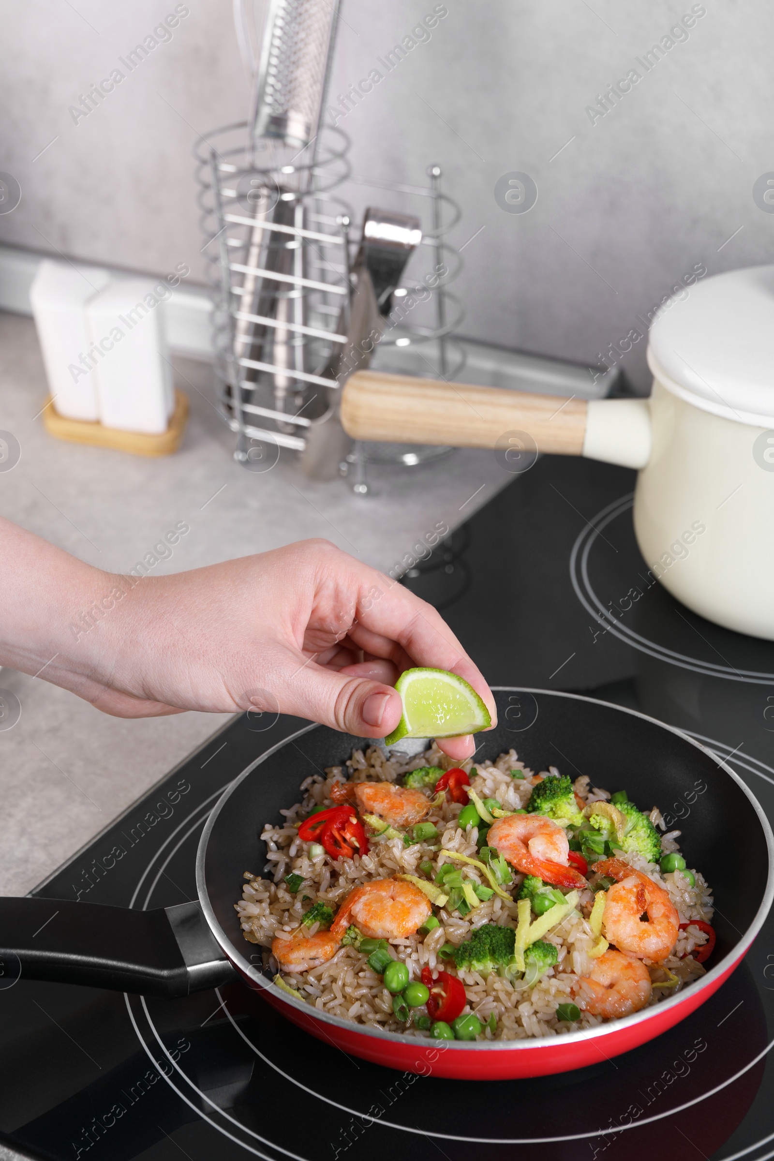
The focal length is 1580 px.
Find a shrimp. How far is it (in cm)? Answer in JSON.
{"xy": [365, 915], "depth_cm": 57.5}
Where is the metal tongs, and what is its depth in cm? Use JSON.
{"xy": [359, 331], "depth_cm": 82.3}
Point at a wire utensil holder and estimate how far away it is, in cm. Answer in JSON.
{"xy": [306, 289], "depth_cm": 89.6}
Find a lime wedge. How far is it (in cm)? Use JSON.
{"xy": [438, 706], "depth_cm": 60.8}
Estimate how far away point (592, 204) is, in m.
0.868
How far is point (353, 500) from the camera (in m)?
0.878
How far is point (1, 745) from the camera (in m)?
0.712
